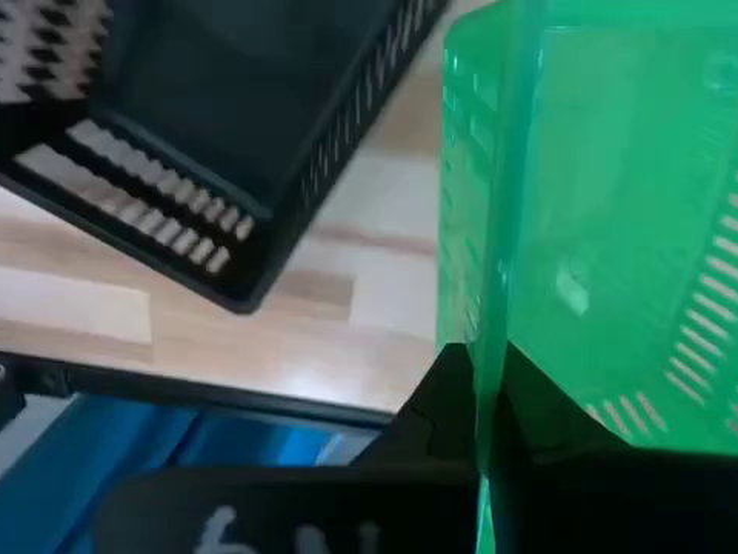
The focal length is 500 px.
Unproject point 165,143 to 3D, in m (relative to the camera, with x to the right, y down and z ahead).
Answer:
(-0.084, -0.055, 0.216)

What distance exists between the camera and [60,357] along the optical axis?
0.978 ft

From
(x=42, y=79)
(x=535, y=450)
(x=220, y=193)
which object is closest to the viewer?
(x=535, y=450)

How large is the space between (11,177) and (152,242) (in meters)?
0.048

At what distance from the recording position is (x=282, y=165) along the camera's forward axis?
214mm

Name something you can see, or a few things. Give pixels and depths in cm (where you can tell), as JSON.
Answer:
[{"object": "black basket", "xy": [196, 123], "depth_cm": 21.0}, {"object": "green basket", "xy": [655, 217]}]

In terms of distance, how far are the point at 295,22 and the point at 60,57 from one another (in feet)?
0.273

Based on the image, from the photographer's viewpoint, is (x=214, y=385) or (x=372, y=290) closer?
(x=372, y=290)

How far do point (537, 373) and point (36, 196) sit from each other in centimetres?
18.0

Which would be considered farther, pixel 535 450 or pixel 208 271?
pixel 208 271

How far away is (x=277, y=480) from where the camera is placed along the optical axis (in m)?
0.035

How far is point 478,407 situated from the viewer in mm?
82

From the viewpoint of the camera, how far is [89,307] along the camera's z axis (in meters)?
0.275

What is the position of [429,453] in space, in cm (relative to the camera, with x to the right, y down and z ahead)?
(0.7, 2.1, 5.9)

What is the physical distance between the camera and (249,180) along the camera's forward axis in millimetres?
219

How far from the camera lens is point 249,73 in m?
0.197

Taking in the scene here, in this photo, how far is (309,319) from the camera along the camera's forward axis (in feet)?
0.854

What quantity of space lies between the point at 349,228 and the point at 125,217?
90 mm
